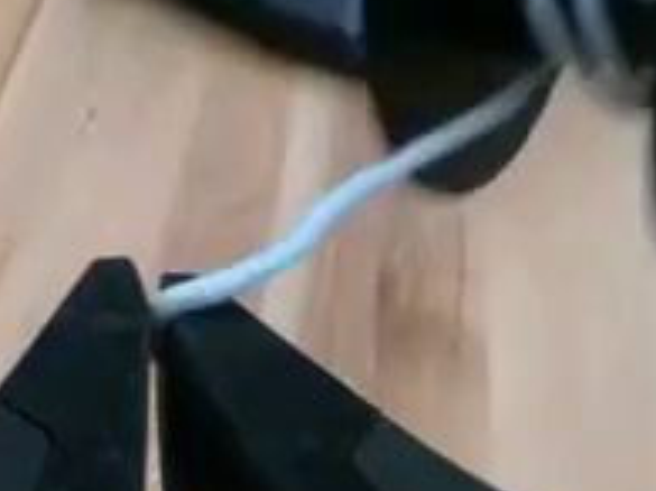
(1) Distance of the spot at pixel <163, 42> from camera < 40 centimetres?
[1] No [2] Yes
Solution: 1
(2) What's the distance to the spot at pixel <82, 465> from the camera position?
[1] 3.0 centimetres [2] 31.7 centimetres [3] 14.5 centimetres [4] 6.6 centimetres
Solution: 4
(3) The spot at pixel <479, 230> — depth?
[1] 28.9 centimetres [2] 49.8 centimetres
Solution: 2
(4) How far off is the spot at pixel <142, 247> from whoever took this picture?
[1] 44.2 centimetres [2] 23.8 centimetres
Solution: 1
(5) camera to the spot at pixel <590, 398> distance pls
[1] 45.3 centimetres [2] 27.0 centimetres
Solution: 1
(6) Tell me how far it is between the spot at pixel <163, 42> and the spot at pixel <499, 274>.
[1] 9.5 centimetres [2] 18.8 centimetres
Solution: 2
